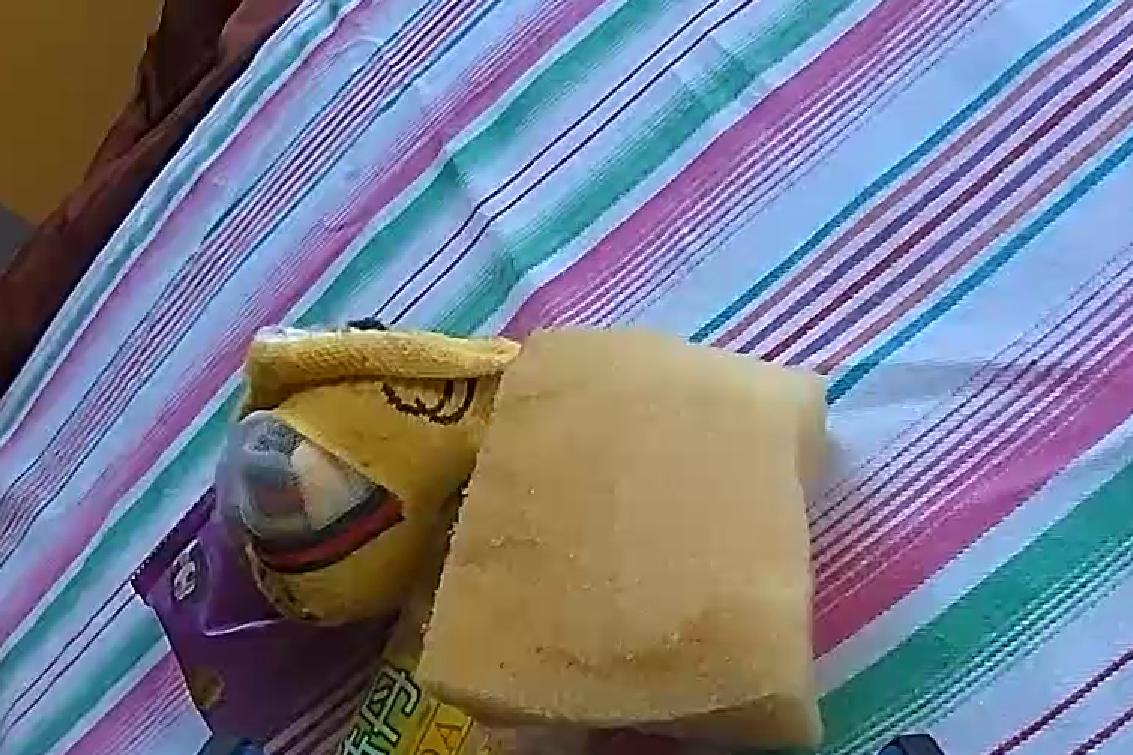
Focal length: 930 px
### Suppose a cable pulls the purple snack packet @ [251, 664] and the yellow sponge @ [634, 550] toward the lens at the same speed. Does the yellow sponge arrive first?
yes

### If the purple snack packet @ [251, 664] gets towed away from the middle of the image, which side goes first, right or left?
left

### Using only one horizontal arrow key, which one, left or right, walks a crosshair from the yellow sponge onto the purple snack packet @ [251, 664]?
left

### With view-space z negative in front of the camera, would the yellow sponge or the purple snack packet @ [251, 664] have a z of greater magnitude? Answer the yellow sponge or the purple snack packet @ [251, 664].
the purple snack packet

